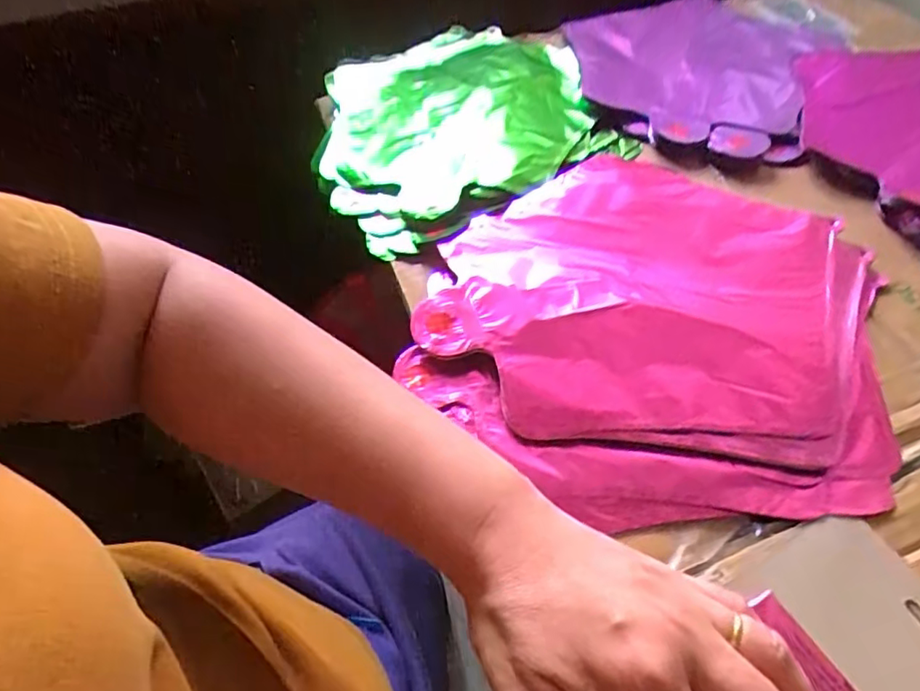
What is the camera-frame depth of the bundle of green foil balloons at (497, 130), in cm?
49.5
